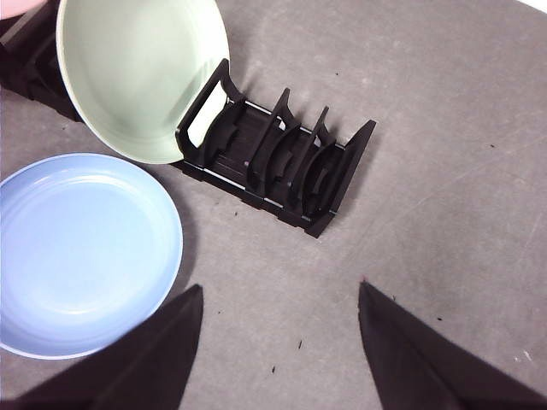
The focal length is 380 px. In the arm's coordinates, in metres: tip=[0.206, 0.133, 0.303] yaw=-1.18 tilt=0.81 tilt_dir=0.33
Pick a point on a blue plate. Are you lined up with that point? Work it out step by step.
Blue plate: pixel (91, 231)
Going straight down, the gripper lands at: (258, 354)
Offset right in the image ≈ -0.174 m
Offset up in the image ≈ 0.114 m
Image right, in the arm's axes = (cos(yaw), sin(yaw)) = (cos(-1.18), sin(-1.18)) = (0.381, -0.925)
Image up, in the arm's axes = (-sin(yaw), cos(yaw)) = (0.925, 0.381)
Move = offset right · image right + offset up · image up = -0.174 · (0.381, -0.925) + 0.114 · (0.925, 0.381) = (0.039, 0.204) m
New position = tip + move = (0.206, 0.133) + (0.039, 0.204) = (0.245, 0.337) m
Distance to move = √(0.039² + 0.204²) = 0.208 m
Lined up (within 0.02 m)? 0.208 ≥ 0.02, so no
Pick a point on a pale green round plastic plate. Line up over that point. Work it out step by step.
Pale green round plastic plate: pixel (138, 59)
Going straight down, the gripper lands at: (258, 354)
Offset right in the image ≈ -0.132 m
Offset up in the image ≈ 0.266 m
Image right, in the arm's axes = (cos(yaw), sin(yaw)) = (cos(-1.18), sin(-1.18)) = (0.381, -0.925)
Image up, in the arm's axes = (-sin(yaw), cos(yaw)) = (0.925, 0.381)
Move = offset right · image right + offset up · image up = -0.132 · (0.381, -0.925) + 0.266 · (0.925, 0.381) = (0.196, 0.223) m
New position = tip + move = (0.206, 0.133) + (0.196, 0.223) = (0.402, 0.356) m
Distance to move = √(0.196² + 0.223²) = 0.297 m
Lined up already (within 0.02 m)? 0.297 ≥ 0.02, so no
